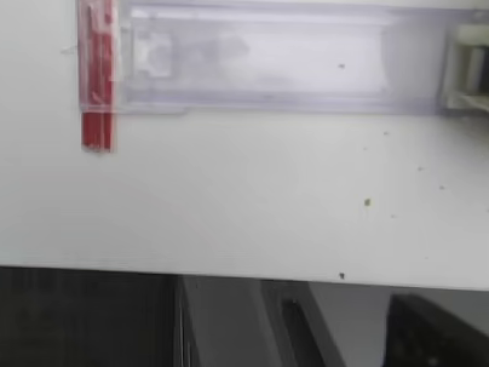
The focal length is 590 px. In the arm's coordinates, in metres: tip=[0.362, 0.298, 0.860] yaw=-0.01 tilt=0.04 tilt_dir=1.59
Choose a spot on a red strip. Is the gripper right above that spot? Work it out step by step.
Red strip: pixel (96, 42)
Going straight down, the gripper lands at: (178, 190)
Error right in the image ~ -0.028 m
Error up in the image ~ 0.052 m
Image right, in the arm's axes = (cos(yaw), sin(yaw)) = (cos(-0.01), sin(-0.01)) = (1.000, -0.010)
Image up, in the arm's axes = (-sin(yaw), cos(yaw)) = (0.010, 1.000)
Move = error right * image right + error up * image up = -0.028 * (1.000, -0.010) + 0.052 * (0.010, 1.000) = (-0.027, 0.052) m
Target = tip + move = (0.362, 0.298) + (-0.027, 0.052) = (0.335, 0.350) m
Distance to move = sqrt((-0.027)**2 + 0.052**2) = 0.059 m
Lined up (within 0.02 m)? 0.059 >= 0.02, so no
